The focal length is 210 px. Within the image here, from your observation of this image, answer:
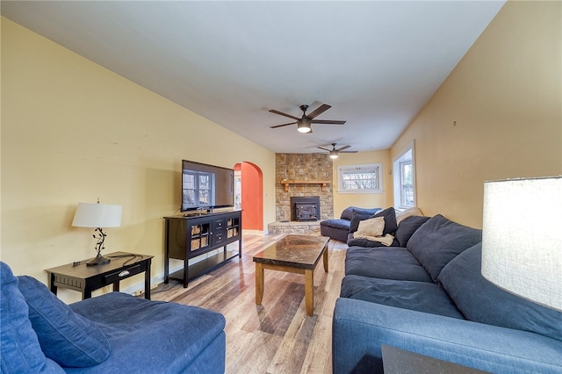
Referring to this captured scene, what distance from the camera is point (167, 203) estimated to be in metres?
3.02

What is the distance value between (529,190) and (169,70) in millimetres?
2824

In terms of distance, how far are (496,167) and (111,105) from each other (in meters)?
3.68

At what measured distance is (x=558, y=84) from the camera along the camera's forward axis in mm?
1105

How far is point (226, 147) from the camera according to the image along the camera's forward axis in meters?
4.23

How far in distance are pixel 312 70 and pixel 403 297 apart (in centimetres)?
222

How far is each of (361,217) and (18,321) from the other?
4.11 meters

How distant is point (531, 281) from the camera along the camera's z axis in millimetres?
557

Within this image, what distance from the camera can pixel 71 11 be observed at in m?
1.55

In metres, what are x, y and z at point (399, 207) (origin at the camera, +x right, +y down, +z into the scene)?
(3.00, 0.52, 5.34)

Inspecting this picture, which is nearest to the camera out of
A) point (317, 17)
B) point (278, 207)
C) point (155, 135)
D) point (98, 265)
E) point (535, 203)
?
point (535, 203)

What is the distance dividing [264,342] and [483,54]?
9.70ft

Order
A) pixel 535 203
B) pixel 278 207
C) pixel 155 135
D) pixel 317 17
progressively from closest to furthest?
pixel 535 203, pixel 317 17, pixel 155 135, pixel 278 207

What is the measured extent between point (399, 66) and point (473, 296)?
2137mm

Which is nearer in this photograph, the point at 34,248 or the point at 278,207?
the point at 34,248

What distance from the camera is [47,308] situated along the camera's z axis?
0.78 metres

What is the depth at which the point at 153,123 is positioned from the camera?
2777 mm

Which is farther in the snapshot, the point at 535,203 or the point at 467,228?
the point at 467,228

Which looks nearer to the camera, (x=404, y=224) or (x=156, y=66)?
(x=156, y=66)

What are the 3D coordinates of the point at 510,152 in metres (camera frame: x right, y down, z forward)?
(1.59, -0.24, 1.45)

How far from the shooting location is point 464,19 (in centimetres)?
158

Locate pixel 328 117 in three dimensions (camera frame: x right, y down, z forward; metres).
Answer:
(0.82, -1.20, 3.61)

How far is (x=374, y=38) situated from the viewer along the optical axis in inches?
70.0
